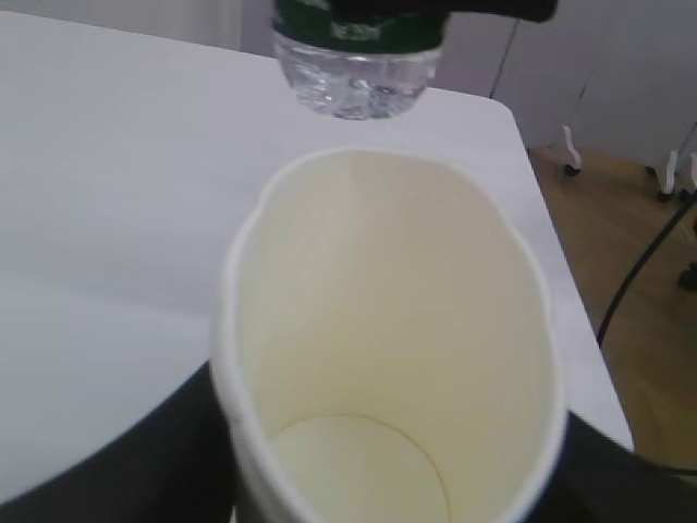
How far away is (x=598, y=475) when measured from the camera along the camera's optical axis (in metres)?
0.069

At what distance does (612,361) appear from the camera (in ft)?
3.888

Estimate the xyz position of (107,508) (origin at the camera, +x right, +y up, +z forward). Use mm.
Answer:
(-27, -29, 60)

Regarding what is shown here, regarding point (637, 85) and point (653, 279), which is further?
point (637, 85)

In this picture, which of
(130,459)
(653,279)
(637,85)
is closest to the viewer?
(130,459)

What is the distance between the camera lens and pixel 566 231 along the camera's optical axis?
5.142 feet

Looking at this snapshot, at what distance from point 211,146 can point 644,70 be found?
1.752 meters

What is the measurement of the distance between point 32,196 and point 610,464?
1.075ft

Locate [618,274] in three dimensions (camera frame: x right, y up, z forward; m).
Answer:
(0.720, -0.081, 1.444)

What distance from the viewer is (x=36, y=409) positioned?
0.212 m

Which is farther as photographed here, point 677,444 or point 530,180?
point 677,444

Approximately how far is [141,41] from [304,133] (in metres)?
0.207

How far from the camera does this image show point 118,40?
0.502 m

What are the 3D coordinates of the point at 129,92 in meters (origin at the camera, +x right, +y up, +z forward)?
(-0.175, 0.121, 0.431)

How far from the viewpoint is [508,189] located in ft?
1.314

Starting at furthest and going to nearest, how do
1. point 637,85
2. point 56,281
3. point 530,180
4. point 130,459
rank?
point 637,85, point 530,180, point 56,281, point 130,459

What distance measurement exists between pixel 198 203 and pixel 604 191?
1.740m

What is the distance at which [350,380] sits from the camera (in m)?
0.153

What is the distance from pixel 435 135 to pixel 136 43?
0.959ft

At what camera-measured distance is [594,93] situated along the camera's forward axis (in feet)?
5.780

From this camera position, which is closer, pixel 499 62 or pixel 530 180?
pixel 530 180

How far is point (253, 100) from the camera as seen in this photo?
455 mm

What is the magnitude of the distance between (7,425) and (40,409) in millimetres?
12
